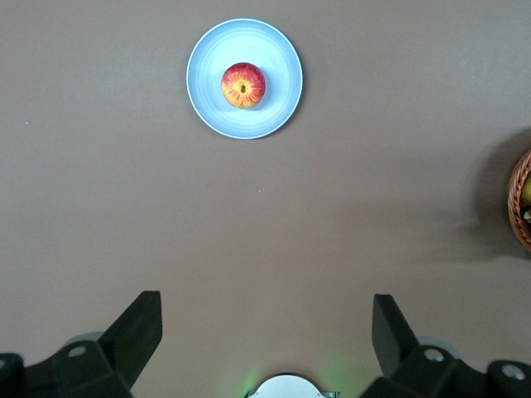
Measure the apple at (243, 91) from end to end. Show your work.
True span ≈ 7.1 cm
Opposite edges: (243, 62), (243, 108)
Apparent span = 108 - 62 = 46 px
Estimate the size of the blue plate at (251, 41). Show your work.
True span ≈ 19.8 cm
Opposite edges: (244, 19), (244, 138)
Apparent span = 138 - 19 = 119 px
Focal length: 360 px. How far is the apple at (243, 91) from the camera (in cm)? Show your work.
Distance = focal length * true span / apparent span = 360 * 7.1 / 46 = 55.6 cm
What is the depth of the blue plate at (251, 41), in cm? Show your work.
Distance = focal length * true span / apparent span = 360 * 19.8 / 119 = 59.9 cm
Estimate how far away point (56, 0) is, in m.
0.620
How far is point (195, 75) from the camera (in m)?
0.618
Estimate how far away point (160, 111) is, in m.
0.648
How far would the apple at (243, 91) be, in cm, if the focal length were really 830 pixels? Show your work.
Distance = focal length * true span / apparent span = 830 * 7.1 / 46 = 128.1 cm
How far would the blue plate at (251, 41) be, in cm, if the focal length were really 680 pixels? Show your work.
Distance = focal length * true span / apparent span = 680 * 19.8 / 119 = 113.1 cm
